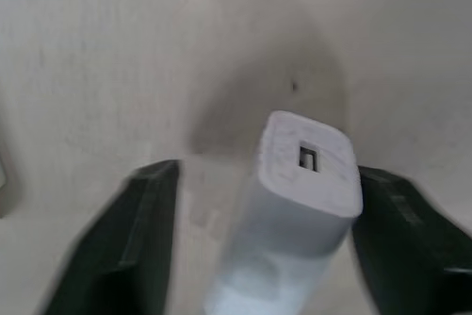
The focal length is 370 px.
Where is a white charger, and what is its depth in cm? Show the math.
Position in the image: (302, 205)
Edge pixels: (242, 216), (336, 248)
Span in the image = √((336 − 242)² + (248 − 216)²) = 99 px
Real span ≈ 2.2 cm
Depth = focal length × real span / span in the image = 370 × 2.2 / 99 = 8.2 cm
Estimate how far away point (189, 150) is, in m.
0.121
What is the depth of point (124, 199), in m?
0.079
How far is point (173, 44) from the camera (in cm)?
10.4
